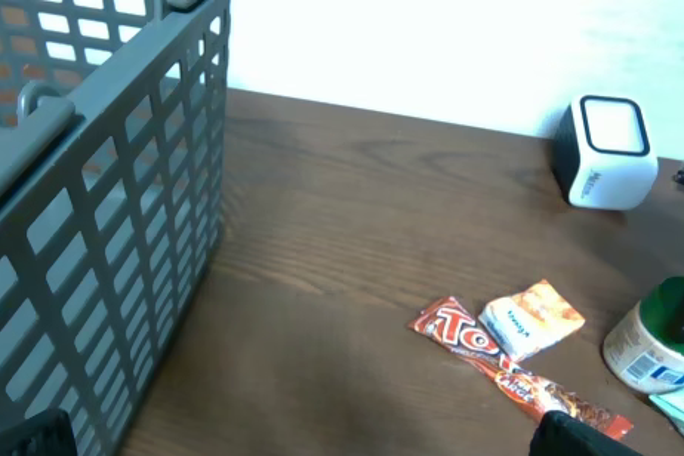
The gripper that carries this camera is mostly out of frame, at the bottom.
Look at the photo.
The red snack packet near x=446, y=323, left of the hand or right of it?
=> right
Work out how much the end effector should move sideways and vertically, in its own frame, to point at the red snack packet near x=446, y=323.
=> right: 12.6 cm / down: 15.3 cm
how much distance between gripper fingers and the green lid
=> 38.4 cm
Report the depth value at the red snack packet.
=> 41.3 cm
